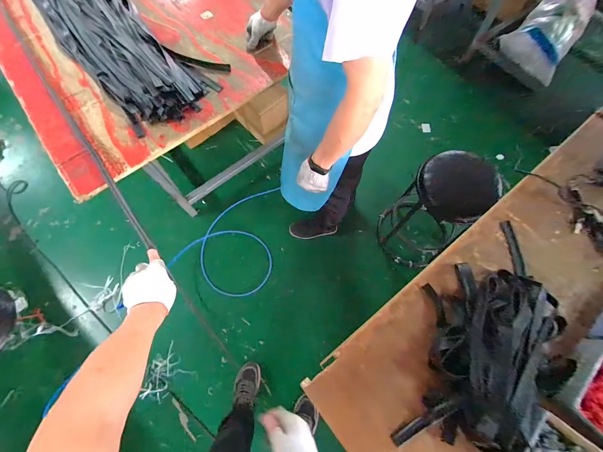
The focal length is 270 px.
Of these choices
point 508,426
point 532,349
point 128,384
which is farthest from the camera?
point 532,349

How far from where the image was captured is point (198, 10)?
1.067 meters

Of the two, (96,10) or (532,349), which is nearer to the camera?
(532,349)

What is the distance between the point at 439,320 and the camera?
61.7 cm

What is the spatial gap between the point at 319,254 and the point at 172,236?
0.773 metres

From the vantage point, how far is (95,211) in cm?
150.0

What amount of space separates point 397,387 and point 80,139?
1080 millimetres

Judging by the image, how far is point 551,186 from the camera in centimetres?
66.9

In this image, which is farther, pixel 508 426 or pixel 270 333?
pixel 270 333

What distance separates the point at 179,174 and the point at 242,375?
1234 millimetres

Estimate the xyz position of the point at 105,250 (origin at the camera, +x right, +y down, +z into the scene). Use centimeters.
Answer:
(-106.5, 13.5, 148.0)

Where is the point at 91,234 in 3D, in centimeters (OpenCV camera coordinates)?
(-113.6, 4.9, 148.0)

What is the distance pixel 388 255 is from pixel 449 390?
94.0 centimetres

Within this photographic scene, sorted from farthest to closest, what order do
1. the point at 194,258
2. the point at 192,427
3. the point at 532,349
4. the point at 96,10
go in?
the point at 194,258 → the point at 192,427 → the point at 96,10 → the point at 532,349

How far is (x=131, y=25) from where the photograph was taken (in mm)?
950

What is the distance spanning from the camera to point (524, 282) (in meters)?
0.586

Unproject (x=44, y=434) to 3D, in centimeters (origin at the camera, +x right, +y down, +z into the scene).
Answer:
(-28.3, 23.0, 30.1)

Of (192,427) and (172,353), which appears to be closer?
(192,427)

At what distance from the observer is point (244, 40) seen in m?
0.985

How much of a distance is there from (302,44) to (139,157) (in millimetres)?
568

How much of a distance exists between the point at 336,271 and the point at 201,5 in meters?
1.326

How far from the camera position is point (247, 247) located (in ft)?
4.823

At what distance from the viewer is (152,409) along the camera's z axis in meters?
1.181
